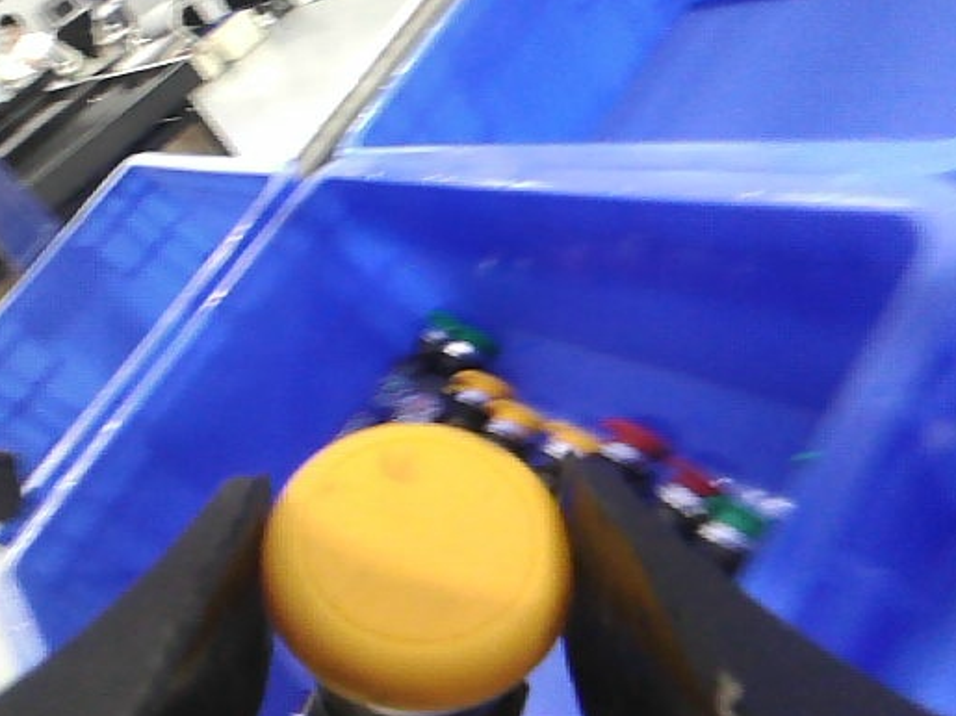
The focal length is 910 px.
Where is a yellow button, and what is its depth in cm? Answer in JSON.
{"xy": [418, 551], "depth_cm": 9.4}
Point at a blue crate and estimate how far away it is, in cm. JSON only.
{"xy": [782, 318], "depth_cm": 36.3}
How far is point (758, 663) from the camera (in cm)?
7.2
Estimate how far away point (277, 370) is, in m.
0.605
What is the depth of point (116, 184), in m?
0.937
